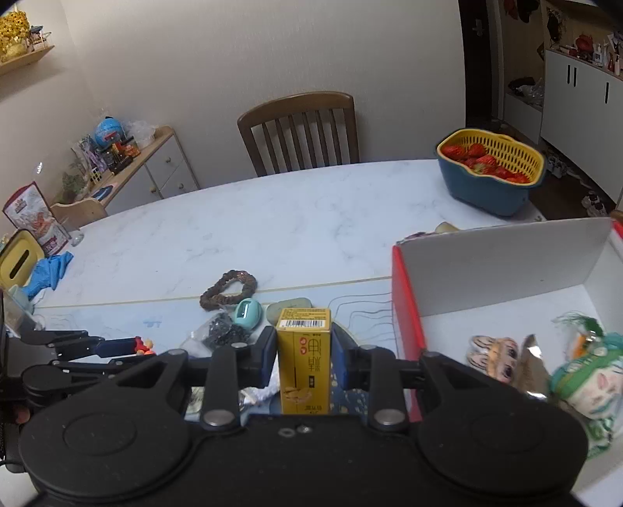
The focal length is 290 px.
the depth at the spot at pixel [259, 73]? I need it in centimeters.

95.6 cm

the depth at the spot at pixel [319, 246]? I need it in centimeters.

40.3 cm

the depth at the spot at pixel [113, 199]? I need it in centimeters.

73.6 cm

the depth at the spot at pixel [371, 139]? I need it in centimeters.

115.1 cm

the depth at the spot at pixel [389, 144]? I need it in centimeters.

116.3 cm

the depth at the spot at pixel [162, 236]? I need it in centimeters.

51.9 cm

